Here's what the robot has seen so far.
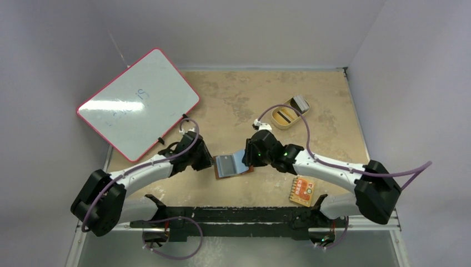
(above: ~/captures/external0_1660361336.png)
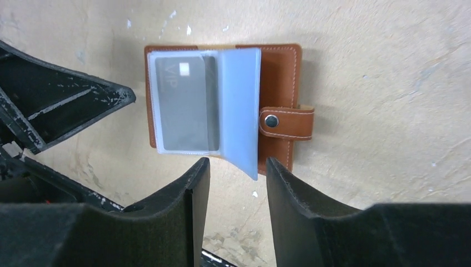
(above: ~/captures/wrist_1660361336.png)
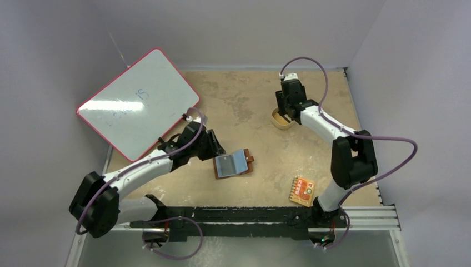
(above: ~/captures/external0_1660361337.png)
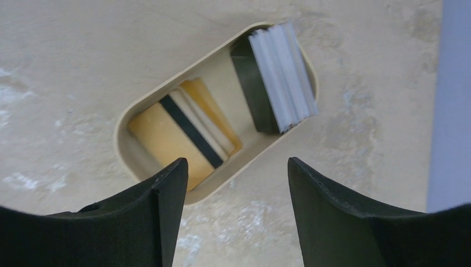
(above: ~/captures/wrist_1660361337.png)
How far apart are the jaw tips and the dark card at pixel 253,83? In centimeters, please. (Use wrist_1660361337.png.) 10.9
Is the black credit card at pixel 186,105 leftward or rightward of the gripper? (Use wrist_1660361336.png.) left
